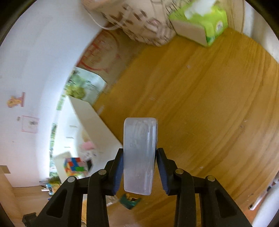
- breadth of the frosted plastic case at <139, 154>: 32 millimetres
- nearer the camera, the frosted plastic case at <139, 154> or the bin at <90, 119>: the frosted plastic case
